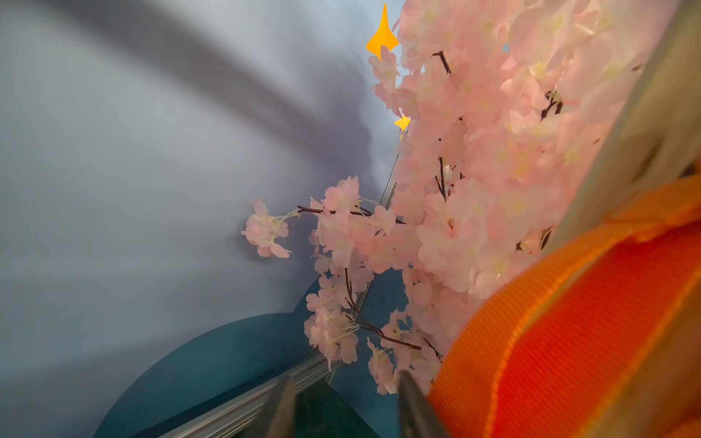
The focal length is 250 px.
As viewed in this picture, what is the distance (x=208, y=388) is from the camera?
0.332 metres

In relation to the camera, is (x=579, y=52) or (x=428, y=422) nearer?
(x=428, y=422)

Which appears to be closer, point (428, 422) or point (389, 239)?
point (428, 422)

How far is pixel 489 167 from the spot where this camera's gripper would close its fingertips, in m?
0.145

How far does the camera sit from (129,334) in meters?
0.228

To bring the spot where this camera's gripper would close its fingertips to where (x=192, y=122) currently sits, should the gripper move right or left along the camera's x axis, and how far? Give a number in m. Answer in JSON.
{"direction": "left", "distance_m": 0.124}

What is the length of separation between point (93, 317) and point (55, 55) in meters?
0.176

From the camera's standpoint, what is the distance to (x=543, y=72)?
14.2 centimetres

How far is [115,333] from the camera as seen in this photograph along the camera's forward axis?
21.8 centimetres

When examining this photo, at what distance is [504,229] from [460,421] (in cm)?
12.6

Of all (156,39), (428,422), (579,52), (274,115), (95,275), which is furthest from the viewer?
(274,115)

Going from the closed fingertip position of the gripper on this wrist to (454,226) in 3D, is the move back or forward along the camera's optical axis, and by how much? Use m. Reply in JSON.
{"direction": "forward", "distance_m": 0.081}

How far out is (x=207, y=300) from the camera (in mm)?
279

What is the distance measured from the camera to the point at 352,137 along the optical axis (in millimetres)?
355

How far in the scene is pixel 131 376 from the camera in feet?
0.808

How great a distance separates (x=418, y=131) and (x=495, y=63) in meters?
0.081

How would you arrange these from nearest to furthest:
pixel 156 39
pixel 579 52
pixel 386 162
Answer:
pixel 579 52
pixel 156 39
pixel 386 162

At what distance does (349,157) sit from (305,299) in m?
0.230

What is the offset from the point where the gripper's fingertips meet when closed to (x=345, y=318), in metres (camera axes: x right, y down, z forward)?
(-0.001, 0.052, 0.224)

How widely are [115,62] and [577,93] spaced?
0.899 feet

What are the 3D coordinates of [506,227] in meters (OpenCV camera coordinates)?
(0.103, -0.004, 0.157)

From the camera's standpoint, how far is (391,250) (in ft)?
0.776

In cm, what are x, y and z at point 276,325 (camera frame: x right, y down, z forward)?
(-11.1, 13.5, 39.1)

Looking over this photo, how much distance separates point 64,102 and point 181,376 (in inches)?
10.90

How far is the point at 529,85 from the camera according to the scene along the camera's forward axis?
0.491 ft

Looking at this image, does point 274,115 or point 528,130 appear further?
point 274,115

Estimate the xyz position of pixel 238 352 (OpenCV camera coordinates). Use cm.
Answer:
(-15.3, 15.7, 35.0)
